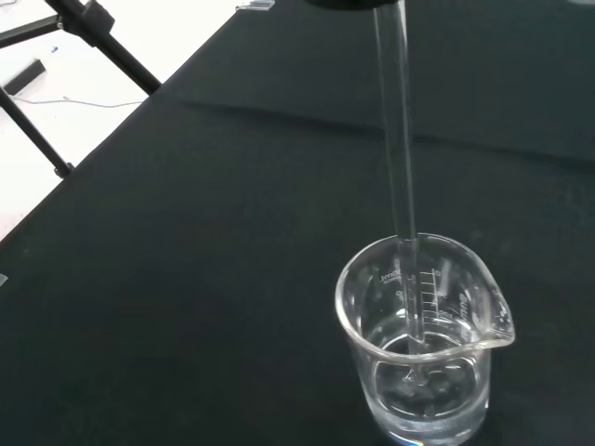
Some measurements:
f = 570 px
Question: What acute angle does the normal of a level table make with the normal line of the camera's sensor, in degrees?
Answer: approx. 44 deg

